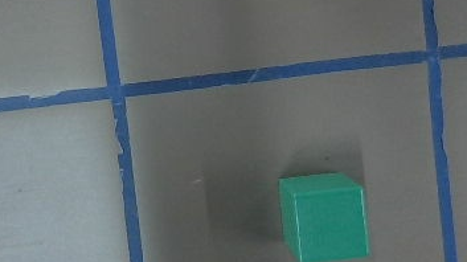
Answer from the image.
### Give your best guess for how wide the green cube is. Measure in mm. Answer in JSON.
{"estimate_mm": 58}

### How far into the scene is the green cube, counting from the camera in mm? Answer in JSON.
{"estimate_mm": 416}

